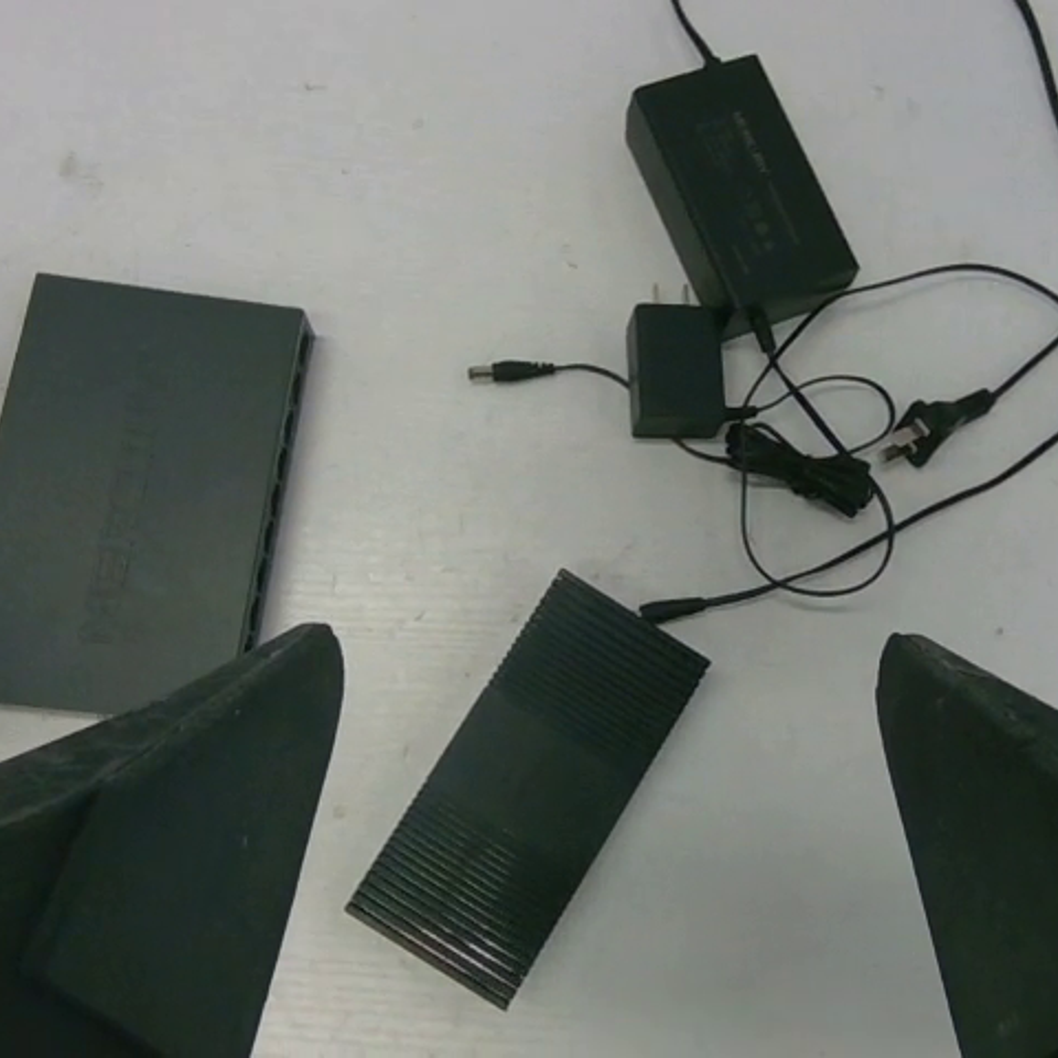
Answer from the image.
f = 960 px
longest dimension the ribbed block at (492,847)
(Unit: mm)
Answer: Estimated 138 mm.
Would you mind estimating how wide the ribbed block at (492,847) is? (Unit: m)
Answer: roughly 0.063 m
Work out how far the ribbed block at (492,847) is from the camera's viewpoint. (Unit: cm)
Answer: Maybe 33.1 cm.
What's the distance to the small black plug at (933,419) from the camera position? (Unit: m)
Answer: Somewhere near 0.390 m.
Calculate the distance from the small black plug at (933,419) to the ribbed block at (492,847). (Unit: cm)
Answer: Straight line: 23.8 cm.
